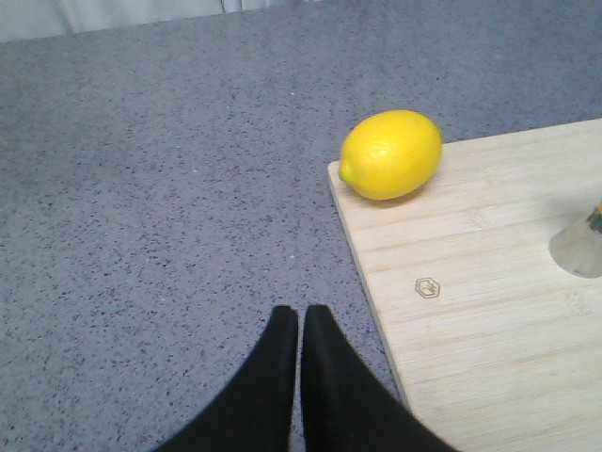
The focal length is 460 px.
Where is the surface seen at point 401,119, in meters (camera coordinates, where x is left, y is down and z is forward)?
(-0.075, -0.066, 0.350)

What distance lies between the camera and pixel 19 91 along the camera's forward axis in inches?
20.74

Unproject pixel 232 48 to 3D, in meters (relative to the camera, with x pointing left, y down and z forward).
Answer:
(0.085, -0.195, 0.572)

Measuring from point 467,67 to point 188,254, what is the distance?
0.377 m

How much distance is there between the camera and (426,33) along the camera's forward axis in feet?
1.903

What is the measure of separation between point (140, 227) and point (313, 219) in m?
0.147

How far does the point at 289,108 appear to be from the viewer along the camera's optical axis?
0.493 m

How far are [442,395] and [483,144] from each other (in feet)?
0.764

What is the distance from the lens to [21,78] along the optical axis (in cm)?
54.3

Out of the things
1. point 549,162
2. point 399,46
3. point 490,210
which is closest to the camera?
point 490,210

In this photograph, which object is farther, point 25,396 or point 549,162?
point 549,162

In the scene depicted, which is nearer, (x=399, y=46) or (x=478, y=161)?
(x=478, y=161)

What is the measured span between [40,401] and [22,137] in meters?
0.284

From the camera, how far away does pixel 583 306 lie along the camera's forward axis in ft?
1.031

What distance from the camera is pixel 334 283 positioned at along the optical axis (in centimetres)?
35.2

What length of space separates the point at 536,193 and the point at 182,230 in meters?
0.294

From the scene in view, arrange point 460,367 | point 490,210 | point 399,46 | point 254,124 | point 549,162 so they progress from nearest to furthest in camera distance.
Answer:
point 460,367 < point 490,210 < point 549,162 < point 254,124 < point 399,46

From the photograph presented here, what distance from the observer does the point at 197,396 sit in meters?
0.302

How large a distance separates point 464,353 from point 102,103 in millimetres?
435

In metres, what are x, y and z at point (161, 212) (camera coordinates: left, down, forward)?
(0.122, 0.005, 0.405)

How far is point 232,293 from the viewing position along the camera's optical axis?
35.0cm

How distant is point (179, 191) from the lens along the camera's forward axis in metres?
0.420

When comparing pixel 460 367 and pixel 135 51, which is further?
pixel 135 51
